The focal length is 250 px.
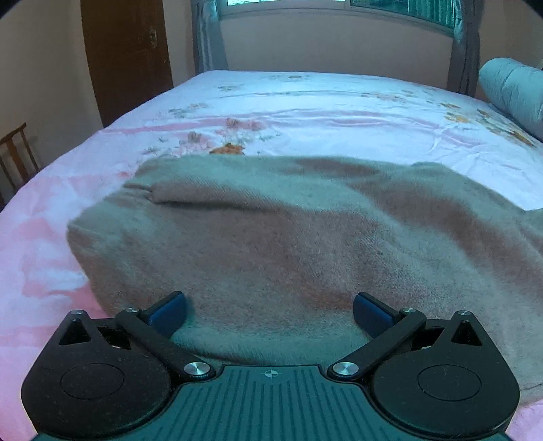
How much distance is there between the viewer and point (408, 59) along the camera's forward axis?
1.082m

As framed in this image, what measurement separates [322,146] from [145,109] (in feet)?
1.646

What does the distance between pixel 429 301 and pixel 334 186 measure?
0.114m

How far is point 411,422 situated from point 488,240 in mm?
175

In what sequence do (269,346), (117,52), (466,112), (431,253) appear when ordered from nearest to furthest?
(269,346)
(431,253)
(466,112)
(117,52)

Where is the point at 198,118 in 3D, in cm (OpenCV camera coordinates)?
(-13.5, -21.8, 42.3)

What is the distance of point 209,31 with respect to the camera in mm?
1050

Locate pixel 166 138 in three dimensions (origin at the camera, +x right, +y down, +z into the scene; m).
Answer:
(-0.169, -0.158, 0.365)

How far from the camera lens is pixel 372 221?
169mm

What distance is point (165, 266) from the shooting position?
14.8cm

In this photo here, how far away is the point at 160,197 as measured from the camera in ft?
0.587

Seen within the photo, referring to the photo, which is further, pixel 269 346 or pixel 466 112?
pixel 466 112

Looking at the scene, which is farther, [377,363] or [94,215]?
[94,215]

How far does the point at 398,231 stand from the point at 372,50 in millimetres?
1510

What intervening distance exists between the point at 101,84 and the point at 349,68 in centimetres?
179.0

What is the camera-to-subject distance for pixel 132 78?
134.4 cm

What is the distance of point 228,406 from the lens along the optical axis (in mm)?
49

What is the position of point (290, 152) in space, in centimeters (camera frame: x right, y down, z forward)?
(2.2, -10.1, 29.1)

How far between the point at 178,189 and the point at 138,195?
3.9 cm

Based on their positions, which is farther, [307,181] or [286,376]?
[307,181]

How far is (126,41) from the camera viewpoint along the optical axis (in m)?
1.149

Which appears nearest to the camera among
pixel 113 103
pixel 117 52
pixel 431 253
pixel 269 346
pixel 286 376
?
pixel 286 376

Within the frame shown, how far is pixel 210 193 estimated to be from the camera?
176 millimetres
